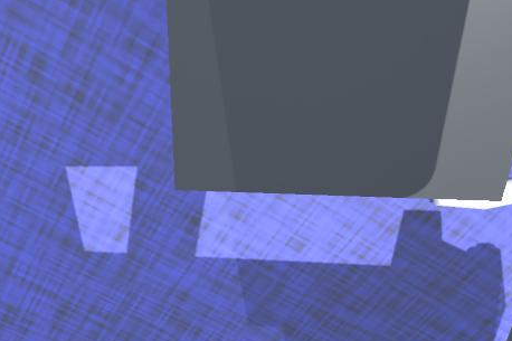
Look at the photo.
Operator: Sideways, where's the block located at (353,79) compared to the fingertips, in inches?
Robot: Right 1.0in.
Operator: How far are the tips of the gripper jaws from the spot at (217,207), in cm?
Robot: ~6.8cm.
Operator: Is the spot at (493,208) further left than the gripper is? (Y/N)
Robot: N.
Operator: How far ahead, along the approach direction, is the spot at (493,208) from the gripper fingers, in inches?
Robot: ~2.5in.
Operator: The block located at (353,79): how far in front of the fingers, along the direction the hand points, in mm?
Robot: ~13mm.
